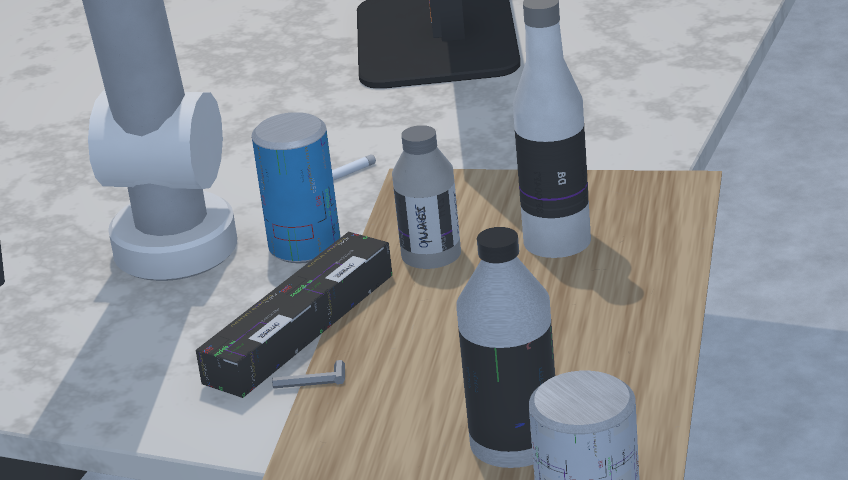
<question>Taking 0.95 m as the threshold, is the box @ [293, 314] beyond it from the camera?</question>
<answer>yes</answer>
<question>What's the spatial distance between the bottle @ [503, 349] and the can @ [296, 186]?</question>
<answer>~0.37 m</answer>
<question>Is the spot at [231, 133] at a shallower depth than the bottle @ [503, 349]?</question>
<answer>no</answer>
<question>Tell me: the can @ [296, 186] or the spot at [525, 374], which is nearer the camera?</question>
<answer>the spot at [525, 374]</answer>
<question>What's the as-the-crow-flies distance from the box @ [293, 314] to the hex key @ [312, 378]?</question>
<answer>~0.06 m</answer>
